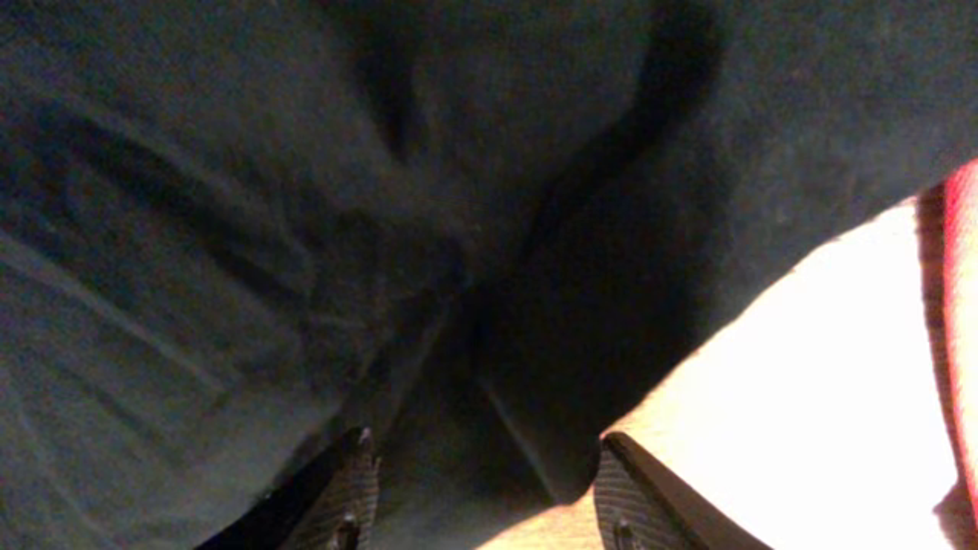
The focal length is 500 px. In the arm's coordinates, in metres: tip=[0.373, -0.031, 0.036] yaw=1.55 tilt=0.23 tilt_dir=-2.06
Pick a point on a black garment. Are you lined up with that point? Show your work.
Black garment: at (402, 219)
Where the gripper would land: (514, 358)
Gap right in the picture ≈ -0.029 m
Gap up in the picture ≈ 0.036 m
Picture right, in the arm's axes = (cos(yaw), sin(yaw)) = (cos(1.55), sin(1.55)) = (0.021, 1.000)
Picture up, in the arm's axes = (-sin(yaw), cos(yaw)) = (-1.000, 0.021)
Move = gap right · picture right + gap up · picture up = -0.029 · (0.021, 1.000) + 0.036 · (-1.000, 0.021) = (-0.037, -0.028) m
New position = tip + move = (0.373, -0.031) + (-0.037, -0.028) = (0.336, -0.059) m
Length of the move = √((-0.037)² + (-0.028)²) = 0.046 m
Lined up (within 0.02 m)? 0.046 ≥ 0.02, so no
